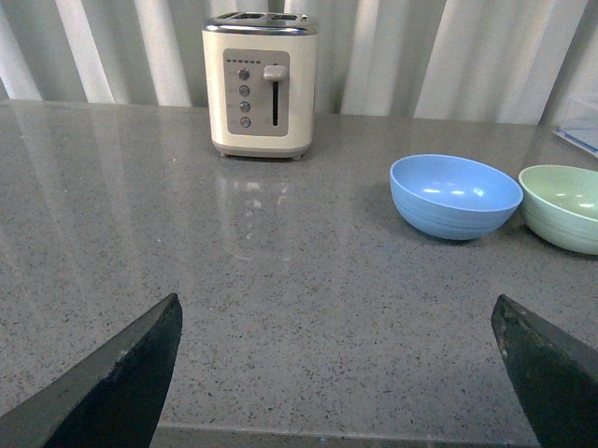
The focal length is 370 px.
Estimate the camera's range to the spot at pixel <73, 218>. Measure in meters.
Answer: 0.408 m
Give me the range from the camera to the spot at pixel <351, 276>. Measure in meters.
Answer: 0.342 m
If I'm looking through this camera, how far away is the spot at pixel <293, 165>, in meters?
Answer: 0.552 m
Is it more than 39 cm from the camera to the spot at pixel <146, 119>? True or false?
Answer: true
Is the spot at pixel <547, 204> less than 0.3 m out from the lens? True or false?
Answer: false
